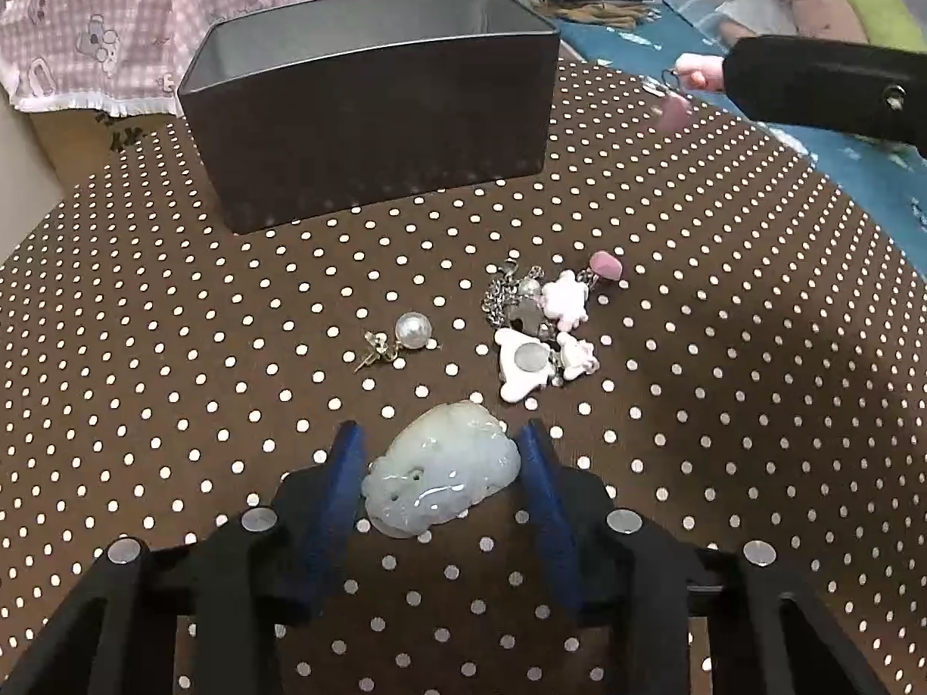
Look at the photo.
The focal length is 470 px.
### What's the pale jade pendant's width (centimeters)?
approx. 2.8 centimetres

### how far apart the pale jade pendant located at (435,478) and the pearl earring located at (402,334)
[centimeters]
approx. 4.8 centimetres

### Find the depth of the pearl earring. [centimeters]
approx. 14.4 centimetres

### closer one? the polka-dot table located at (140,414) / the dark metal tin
the polka-dot table

